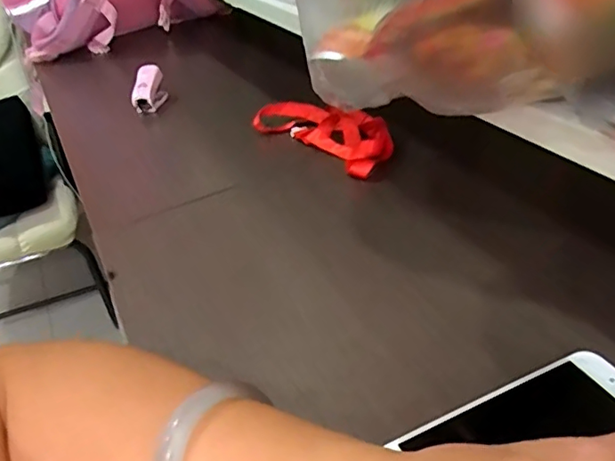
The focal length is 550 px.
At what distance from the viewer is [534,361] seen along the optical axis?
0.951 feet

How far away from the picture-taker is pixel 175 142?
0.705 m

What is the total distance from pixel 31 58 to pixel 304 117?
54.7 centimetres

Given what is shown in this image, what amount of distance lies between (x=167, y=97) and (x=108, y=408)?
509mm

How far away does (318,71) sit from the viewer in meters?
0.251

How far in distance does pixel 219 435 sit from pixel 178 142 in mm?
553

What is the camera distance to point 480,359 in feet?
0.985

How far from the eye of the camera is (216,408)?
220 millimetres

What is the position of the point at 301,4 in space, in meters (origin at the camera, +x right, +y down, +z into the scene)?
(-0.003, -0.105, 0.253)

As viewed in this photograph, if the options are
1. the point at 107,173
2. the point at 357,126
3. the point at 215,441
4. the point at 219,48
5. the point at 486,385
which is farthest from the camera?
the point at 219,48

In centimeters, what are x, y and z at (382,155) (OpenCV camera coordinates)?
(6.6, -6.7, 49.0)

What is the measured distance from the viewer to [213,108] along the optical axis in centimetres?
74.7

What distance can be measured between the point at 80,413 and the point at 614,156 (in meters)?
0.241

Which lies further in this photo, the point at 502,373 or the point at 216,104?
the point at 216,104

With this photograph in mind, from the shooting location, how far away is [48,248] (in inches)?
51.96

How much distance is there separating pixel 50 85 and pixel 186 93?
1.315 feet

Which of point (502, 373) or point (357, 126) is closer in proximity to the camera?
point (502, 373)

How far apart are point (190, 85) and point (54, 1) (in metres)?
0.345

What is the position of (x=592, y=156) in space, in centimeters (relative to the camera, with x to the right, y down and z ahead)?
(11.2, -2.9, 21.9)

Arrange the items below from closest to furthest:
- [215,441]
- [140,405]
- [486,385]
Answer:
1. [215,441]
2. [140,405]
3. [486,385]

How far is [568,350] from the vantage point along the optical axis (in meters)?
0.296

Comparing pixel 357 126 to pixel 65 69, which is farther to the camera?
pixel 65 69

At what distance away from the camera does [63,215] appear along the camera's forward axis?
4.252ft
